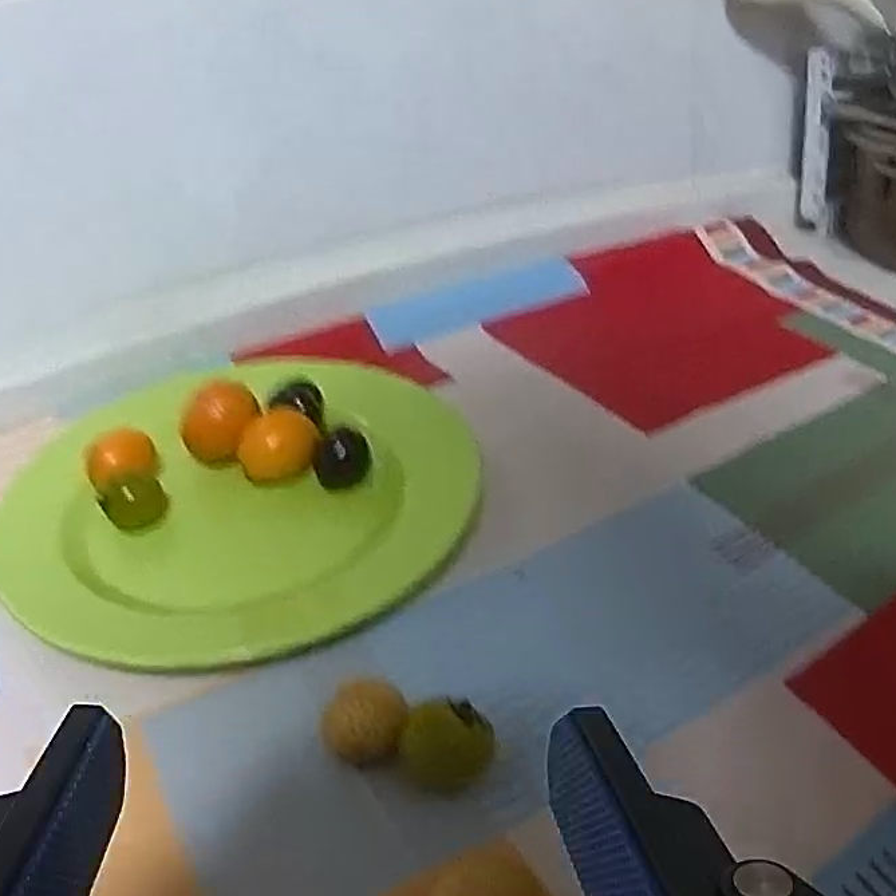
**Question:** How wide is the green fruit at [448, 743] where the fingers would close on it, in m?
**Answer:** My estimate is 0.027 m.

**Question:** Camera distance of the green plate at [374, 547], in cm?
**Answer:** Approximately 32.5 cm.

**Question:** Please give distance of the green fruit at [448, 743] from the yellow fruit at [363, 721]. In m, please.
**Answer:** It comes to 0.028 m.

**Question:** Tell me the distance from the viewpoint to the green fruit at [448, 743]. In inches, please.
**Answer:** It's 8.9 in away.

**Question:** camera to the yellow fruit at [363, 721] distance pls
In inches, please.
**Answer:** 9.5 in.

